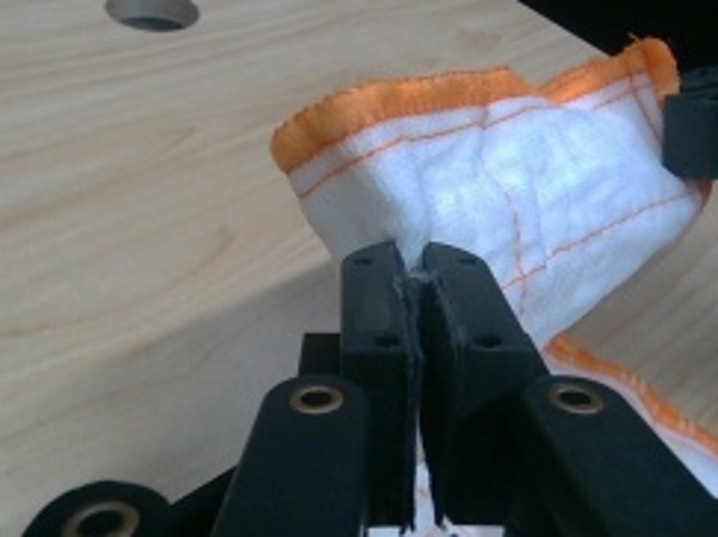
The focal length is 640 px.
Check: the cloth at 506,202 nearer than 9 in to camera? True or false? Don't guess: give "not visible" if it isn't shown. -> true
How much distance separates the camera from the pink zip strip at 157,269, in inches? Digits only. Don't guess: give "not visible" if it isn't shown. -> not visible
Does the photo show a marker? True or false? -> false
